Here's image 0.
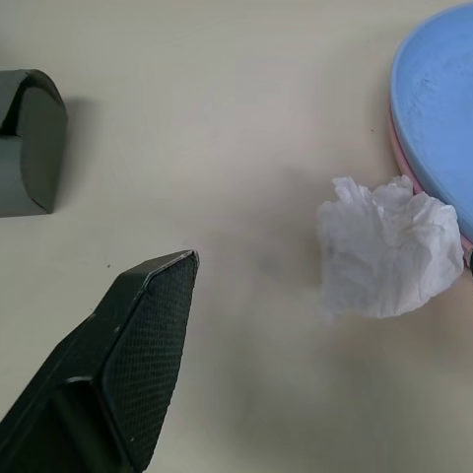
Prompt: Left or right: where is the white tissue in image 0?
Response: right

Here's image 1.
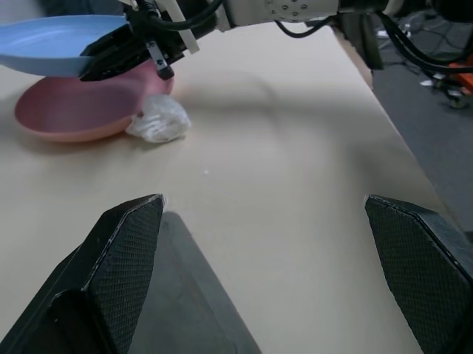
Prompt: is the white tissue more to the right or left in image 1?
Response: left

